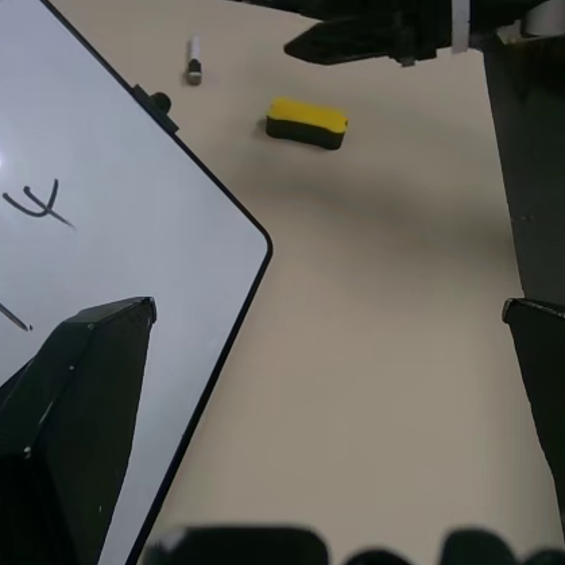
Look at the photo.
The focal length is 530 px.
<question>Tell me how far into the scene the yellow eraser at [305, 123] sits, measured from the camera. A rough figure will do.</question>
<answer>43 centimetres</answer>
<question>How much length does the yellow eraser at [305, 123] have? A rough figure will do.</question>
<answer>7 centimetres</answer>
